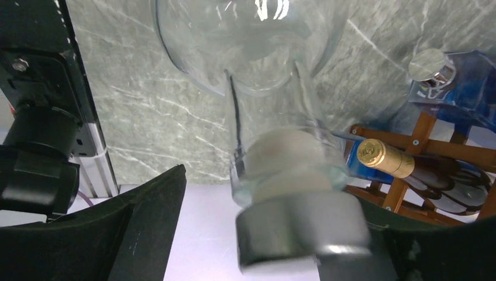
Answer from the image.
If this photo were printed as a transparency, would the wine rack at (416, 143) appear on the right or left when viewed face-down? left
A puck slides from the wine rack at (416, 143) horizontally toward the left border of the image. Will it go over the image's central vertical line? yes
